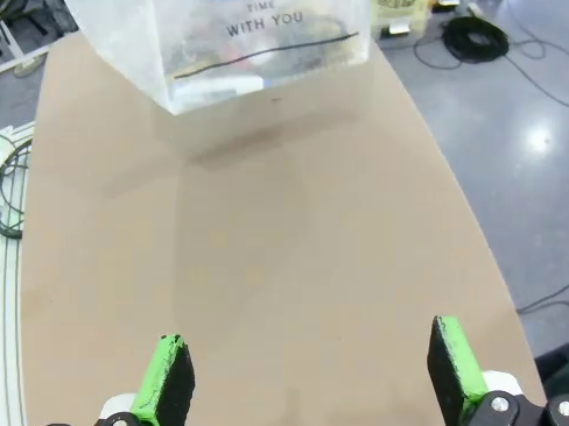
In camera coordinates, the bare brown tabletop at (276, 263) has a depth of 0.48 meters.
The camera is separated from the point at (564, 47) by 1.73 meters.
Looking through the camera, the point at (513, 245) is about 1.28 meters away.
Of the point at (125, 247) and the point at (22, 111), the camera is closer to the point at (125, 247).
Out of the point at (307, 106) and the point at (535, 334), the one further from the camera is the point at (535, 334).
